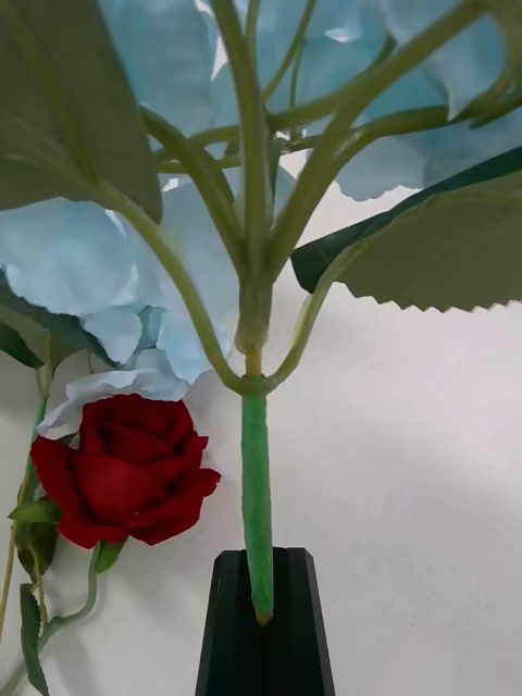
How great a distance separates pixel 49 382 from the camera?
26.7 cm

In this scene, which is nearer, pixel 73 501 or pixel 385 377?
pixel 73 501

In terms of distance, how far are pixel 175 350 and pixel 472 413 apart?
0.528ft

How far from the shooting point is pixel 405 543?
8.57 inches

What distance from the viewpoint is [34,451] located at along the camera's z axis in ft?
0.656

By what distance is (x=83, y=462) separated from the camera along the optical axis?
19.6 cm

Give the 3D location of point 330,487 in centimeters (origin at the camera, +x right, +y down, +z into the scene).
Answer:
(4.1, 7.5, 23.2)

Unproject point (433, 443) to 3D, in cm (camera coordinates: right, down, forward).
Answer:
(9.4, 5.0, 22.5)

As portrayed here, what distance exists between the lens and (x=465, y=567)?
209mm

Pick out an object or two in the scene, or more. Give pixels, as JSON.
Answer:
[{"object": "pale-blue hydrangea stem", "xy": [256, 489]}]

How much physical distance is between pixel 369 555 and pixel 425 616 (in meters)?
0.037

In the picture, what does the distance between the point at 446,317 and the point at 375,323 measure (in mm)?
39

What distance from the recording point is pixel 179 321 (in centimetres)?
23.2

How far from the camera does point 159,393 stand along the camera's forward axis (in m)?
0.242

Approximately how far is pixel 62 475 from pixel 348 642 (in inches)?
6.46

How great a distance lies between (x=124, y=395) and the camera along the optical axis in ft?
0.748

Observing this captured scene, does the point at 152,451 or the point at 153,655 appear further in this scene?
the point at 153,655
